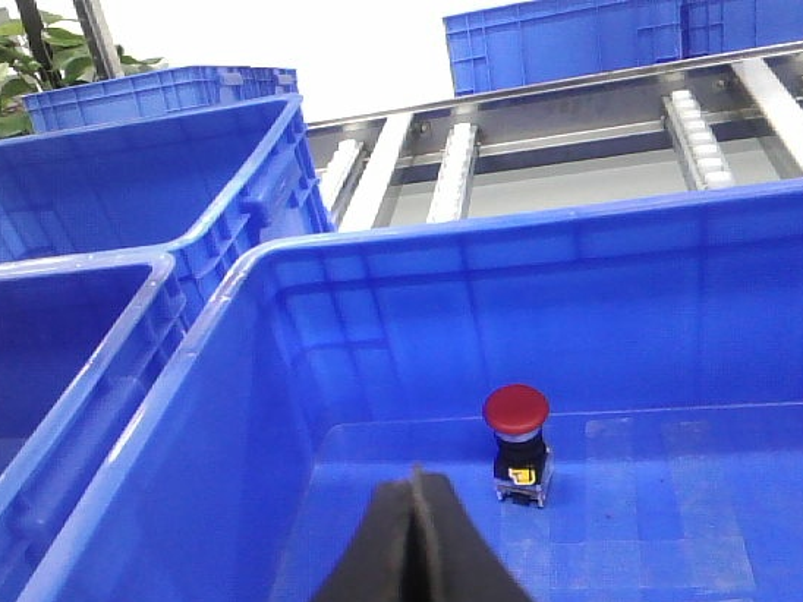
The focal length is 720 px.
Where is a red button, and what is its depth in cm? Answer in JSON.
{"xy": [515, 409], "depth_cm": 43.1}
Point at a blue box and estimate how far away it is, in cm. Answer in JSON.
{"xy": [205, 183], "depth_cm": 82.1}
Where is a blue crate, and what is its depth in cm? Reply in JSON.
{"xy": [690, 330], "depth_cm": 45.9}
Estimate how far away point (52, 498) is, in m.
0.349
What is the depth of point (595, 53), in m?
1.360
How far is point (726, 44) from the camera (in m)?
1.600
